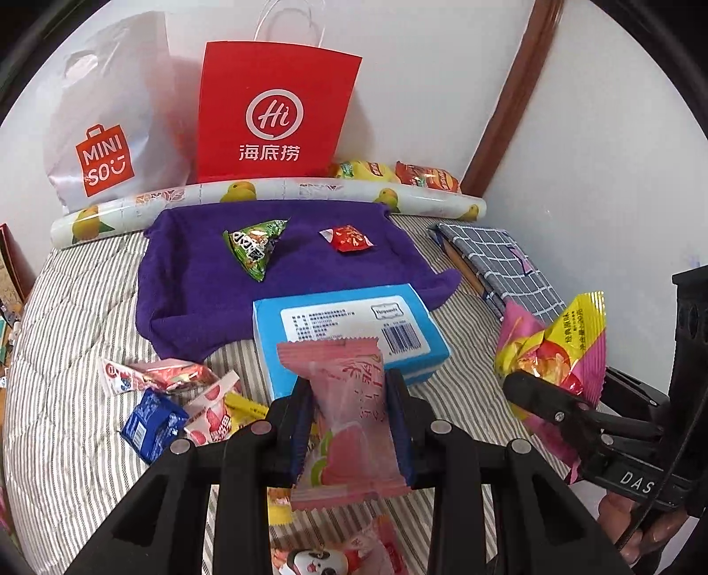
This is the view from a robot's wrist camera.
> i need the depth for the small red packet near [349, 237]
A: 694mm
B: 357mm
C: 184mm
B
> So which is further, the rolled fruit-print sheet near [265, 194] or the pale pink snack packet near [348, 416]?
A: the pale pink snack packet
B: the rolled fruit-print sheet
B
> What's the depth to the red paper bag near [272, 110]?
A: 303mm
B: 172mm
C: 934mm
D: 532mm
A
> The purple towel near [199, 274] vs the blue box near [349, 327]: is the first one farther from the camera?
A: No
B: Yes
B
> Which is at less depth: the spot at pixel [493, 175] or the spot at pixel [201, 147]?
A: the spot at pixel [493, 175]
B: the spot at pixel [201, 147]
B
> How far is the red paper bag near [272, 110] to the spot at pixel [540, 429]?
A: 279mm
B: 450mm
B
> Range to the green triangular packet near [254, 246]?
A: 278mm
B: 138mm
A
